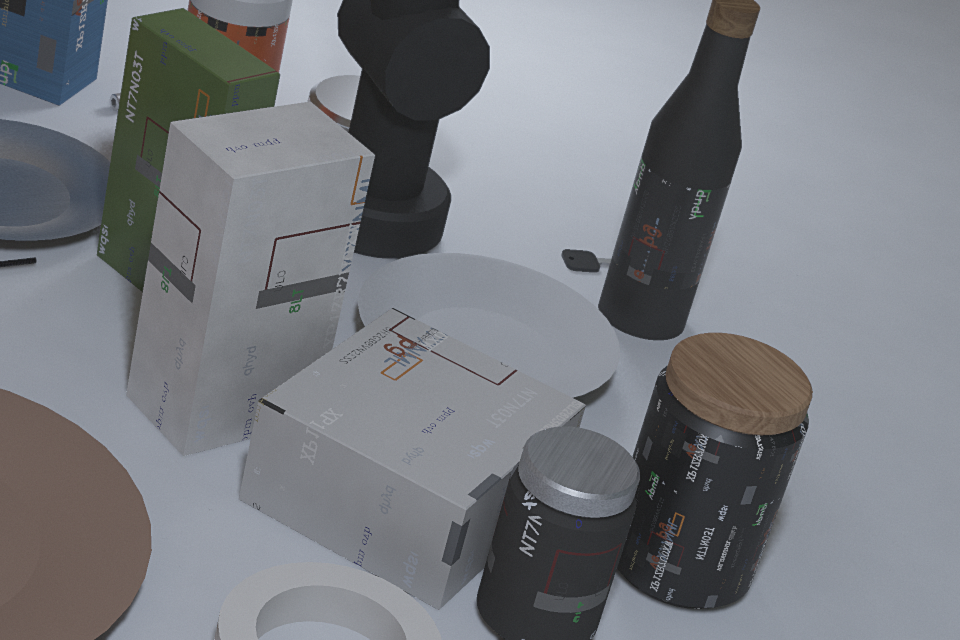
Estimate the camera's range to the key located at 583,260. (in meters)
Answer: 1.49 metres
Could you estimate how far the jar located at 559,536 is from the camera in meters?
Answer: 1.09 metres
Work out how far the box located at 399,452 is from the camera's viewpoint. (in meters)
Answer: 1.14 metres
Is it the spot at pixel 218,22 or the spot at pixel 258,106 that's closer to the camera?
Answer: the spot at pixel 258,106
